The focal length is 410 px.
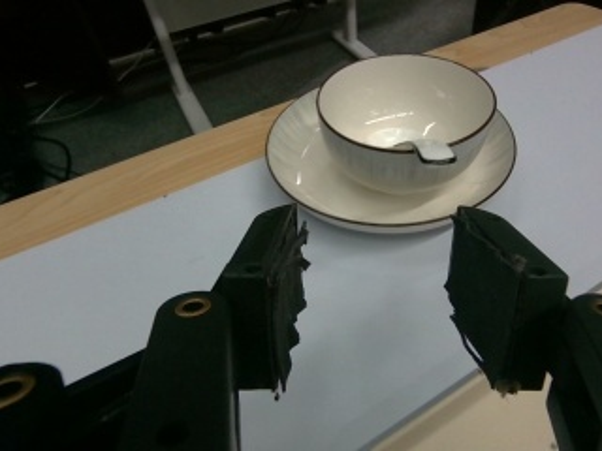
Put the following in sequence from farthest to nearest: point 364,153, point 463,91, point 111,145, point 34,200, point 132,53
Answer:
1. point 132,53
2. point 111,145
3. point 34,200
4. point 463,91
5. point 364,153

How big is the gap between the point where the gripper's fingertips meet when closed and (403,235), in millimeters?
170

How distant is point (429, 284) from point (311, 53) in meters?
1.768

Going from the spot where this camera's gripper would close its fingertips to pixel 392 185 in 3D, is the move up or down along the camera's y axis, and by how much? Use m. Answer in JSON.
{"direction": "up", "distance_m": 0.033}

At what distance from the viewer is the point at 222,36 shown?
203.5 centimetres

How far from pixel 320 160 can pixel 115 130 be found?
4.888 feet

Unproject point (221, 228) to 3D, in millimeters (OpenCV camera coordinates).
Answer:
(-57, 2, 303)

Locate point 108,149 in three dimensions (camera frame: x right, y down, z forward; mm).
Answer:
(-679, -271, 1516)

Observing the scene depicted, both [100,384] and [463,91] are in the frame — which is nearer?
[100,384]

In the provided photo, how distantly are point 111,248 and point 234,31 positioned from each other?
202.3cm

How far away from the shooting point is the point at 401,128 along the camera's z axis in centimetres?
30.6

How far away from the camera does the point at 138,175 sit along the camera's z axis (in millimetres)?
387

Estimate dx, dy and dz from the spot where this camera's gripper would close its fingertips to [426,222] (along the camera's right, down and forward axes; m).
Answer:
(0.055, -0.009, 0.128)

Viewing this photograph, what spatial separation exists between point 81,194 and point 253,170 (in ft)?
0.524

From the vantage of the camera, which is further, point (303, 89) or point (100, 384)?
point (303, 89)

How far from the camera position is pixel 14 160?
1.351 metres

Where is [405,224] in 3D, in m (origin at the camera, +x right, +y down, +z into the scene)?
(0.063, -0.001, 0.241)

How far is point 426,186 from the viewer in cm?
24.9

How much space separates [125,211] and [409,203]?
23.5 centimetres

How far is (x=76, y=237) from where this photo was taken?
1.036ft

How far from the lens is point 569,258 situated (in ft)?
0.803

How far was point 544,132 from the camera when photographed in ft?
1.071

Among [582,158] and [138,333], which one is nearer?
[138,333]

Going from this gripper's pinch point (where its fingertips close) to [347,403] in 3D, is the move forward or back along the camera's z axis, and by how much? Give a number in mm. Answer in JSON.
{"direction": "forward", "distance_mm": 96}

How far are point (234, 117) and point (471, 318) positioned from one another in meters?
1.560

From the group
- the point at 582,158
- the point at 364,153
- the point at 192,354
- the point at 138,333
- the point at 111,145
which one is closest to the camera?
the point at 192,354

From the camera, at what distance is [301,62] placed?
177.8 centimetres
